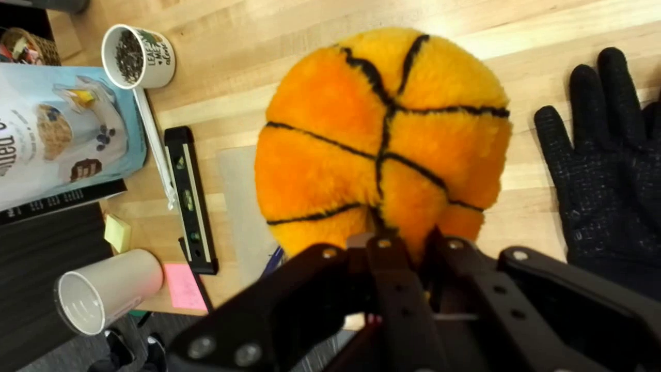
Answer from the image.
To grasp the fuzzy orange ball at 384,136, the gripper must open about 9.8 centimeters.
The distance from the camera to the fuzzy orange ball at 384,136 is 13.6 centimeters.
